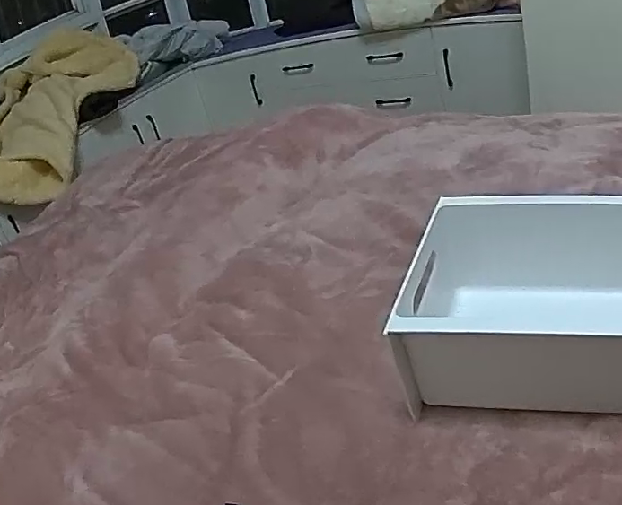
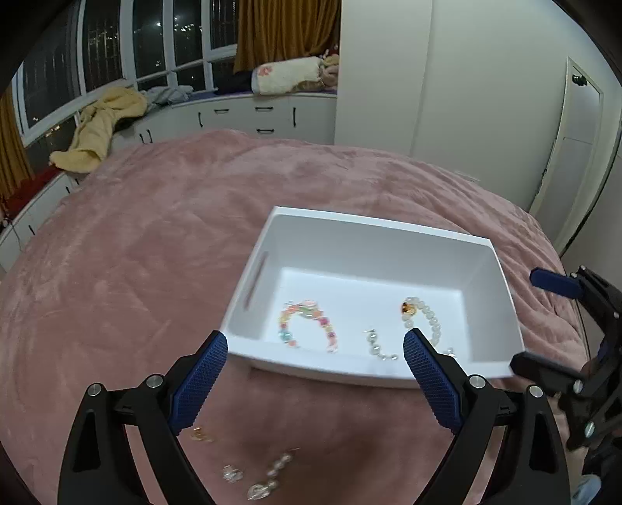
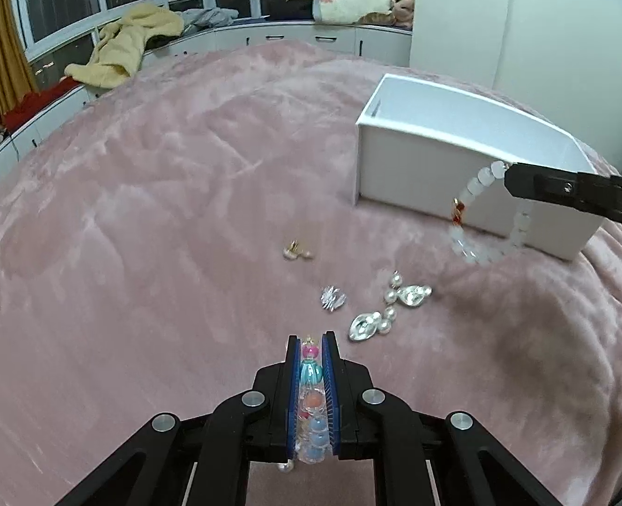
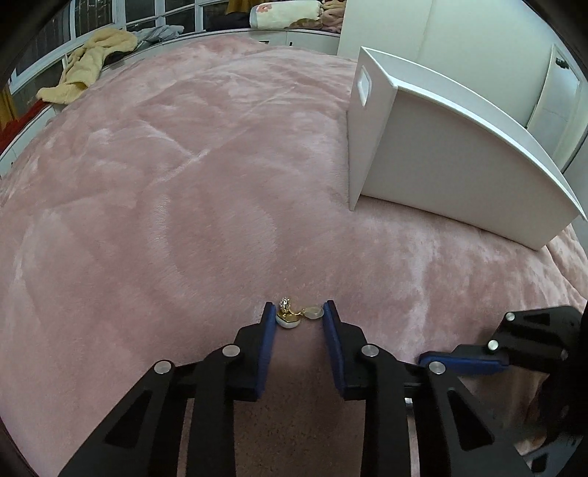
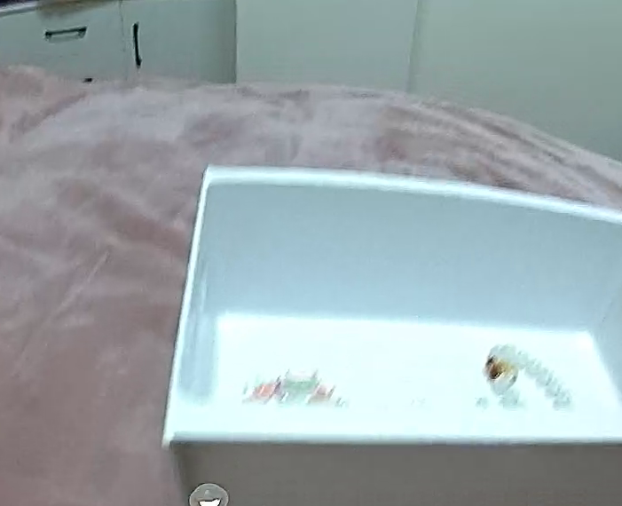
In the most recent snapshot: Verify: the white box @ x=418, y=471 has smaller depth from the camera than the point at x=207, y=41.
Yes
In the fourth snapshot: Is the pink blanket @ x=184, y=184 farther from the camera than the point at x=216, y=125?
No
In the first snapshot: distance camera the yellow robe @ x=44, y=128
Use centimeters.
179.0 cm
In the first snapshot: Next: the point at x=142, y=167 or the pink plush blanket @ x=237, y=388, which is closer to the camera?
The pink plush blanket @ x=237, y=388
